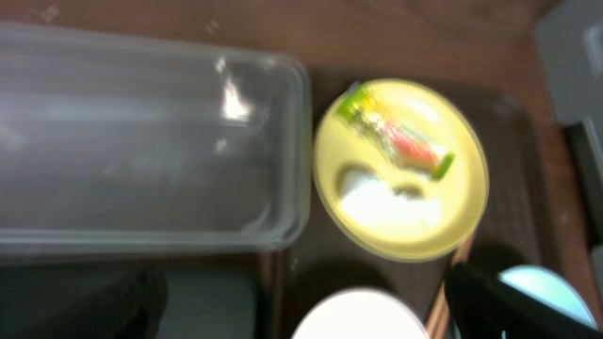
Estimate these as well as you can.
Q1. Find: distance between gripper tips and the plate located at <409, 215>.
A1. 24.2 cm in a straight line.

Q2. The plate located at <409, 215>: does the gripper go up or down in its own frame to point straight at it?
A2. You'd move down.

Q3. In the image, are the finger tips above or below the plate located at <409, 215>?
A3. In the image, the finger tips are below the plate located at <409, 215>.

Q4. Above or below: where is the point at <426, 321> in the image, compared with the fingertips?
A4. In the image, the point at <426, 321> is below the fingertips.

